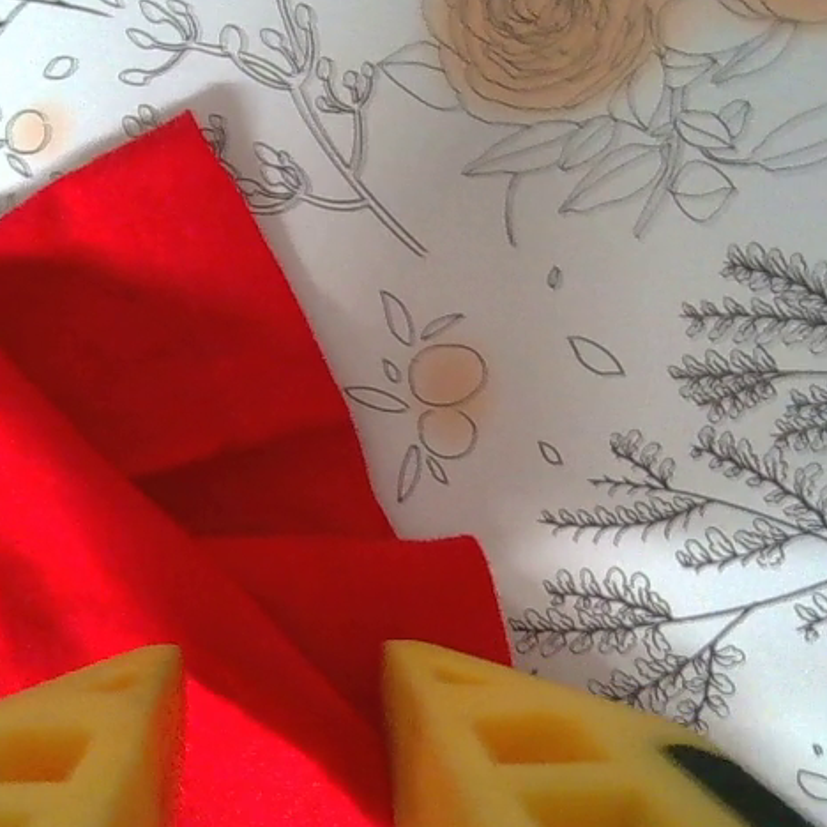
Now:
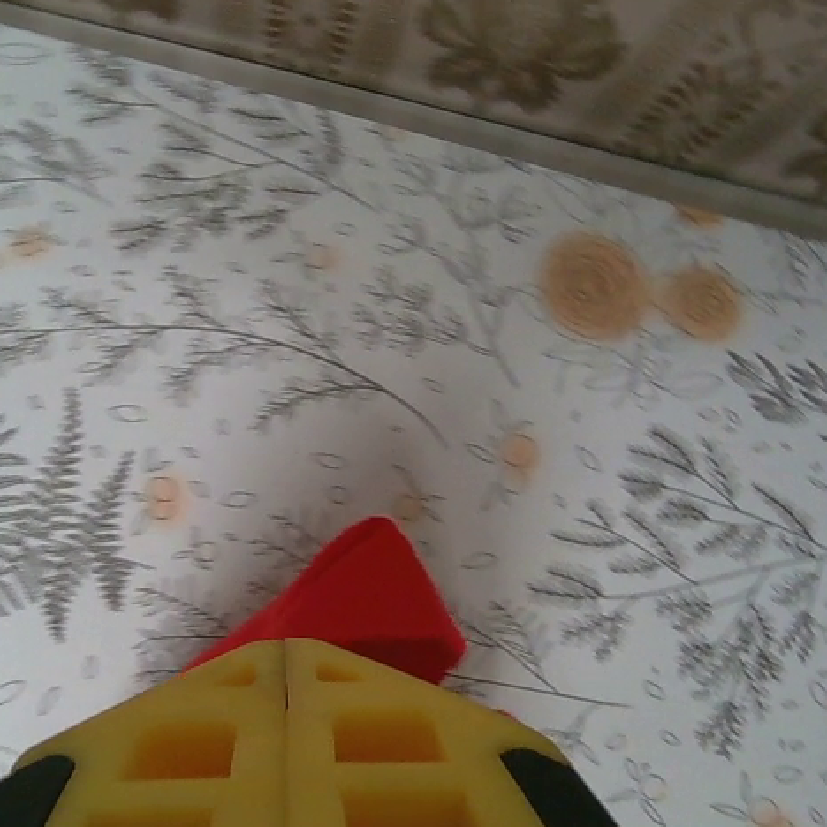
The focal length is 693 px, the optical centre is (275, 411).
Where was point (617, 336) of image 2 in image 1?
[618, 86]
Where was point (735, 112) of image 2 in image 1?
out of view
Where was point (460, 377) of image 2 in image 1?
[309, 267]
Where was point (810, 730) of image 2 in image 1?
out of view
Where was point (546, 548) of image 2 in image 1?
[538, 548]
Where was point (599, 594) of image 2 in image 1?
[666, 617]
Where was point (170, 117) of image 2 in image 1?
out of view
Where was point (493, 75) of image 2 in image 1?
out of view
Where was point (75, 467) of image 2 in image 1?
out of view
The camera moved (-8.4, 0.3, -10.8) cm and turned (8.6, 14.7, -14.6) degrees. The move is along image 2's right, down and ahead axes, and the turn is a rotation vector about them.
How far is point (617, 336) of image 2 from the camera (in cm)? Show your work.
In image 1: (618, 86)
Lens distortion: small
Corrected for the turn = (618, 86) rotated by (-8.6, -14.7, 14.6) degrees = (456, 290)
Shift in x = 456 - 617 = -161 px
Pixels from centre = 456 - 275 = 181 px
Depth = (focal length * move right - pixels from centre * move ahead) / shift = (693 * (-8.4) - 181 * (-10.8)) / (-161) = (-5821.2 - (-1954.8)) / (-161) = -3866.4 / (-161) = 24.0 cm
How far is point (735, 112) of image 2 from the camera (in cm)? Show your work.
In image 1: out of view, so can't triangulate
Depth ≈ 23.9 cm
